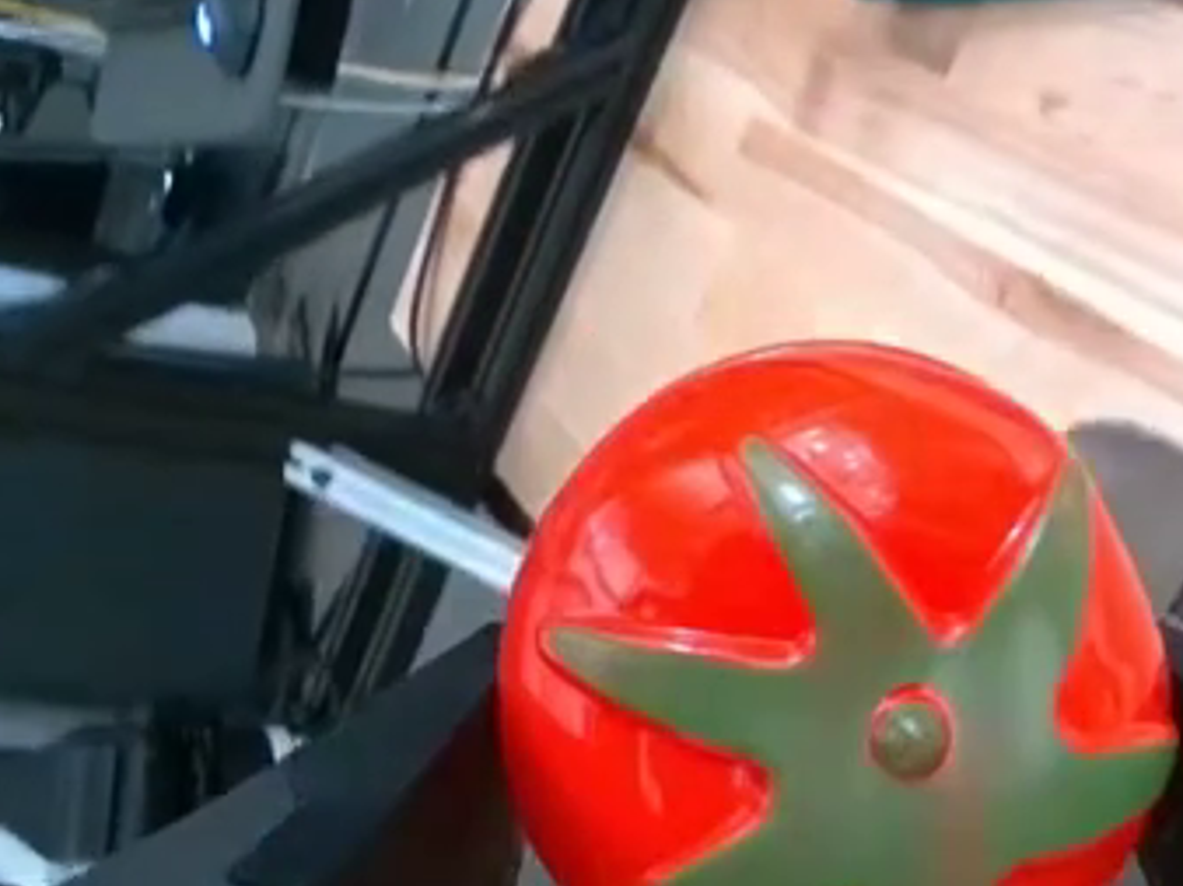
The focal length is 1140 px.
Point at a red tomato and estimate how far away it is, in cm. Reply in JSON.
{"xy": [838, 684], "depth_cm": 7.7}
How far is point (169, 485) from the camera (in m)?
0.538
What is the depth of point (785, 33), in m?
0.482
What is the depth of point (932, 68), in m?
0.414
